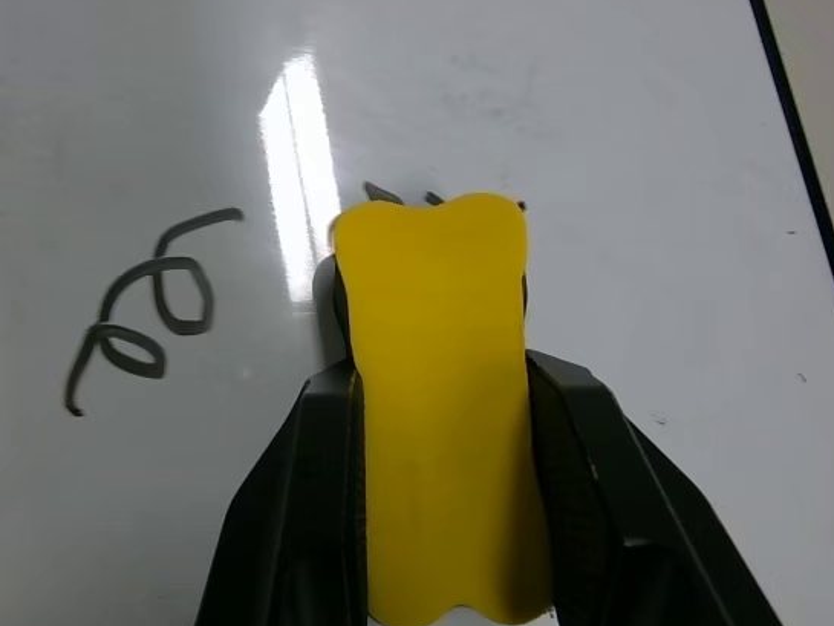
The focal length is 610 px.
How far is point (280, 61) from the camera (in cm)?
11.8
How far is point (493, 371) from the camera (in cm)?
8.9
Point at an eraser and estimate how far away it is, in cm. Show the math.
Location: (436, 418)
Edge pixels: (427, 206), (458, 607)
Size in the image = sqrt((458 - 427)^2 + (607 - 206)^2) = 402 px
Real size: about 6.0 cm
Depth = focal length * real size / size in the image = 610 * 6.0 / 402 = 9.1 cm
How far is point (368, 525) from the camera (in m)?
0.083
